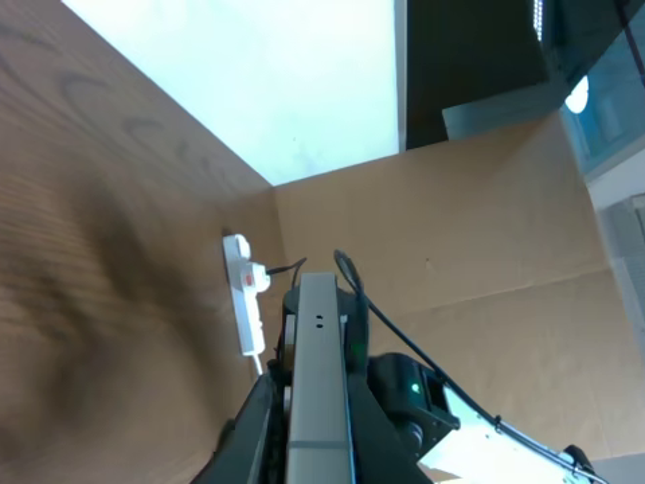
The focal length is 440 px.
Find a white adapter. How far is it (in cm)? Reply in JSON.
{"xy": [247, 274], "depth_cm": 74.3}
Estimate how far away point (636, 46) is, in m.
2.891
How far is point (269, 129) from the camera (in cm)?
87.6
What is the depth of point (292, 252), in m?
1.191
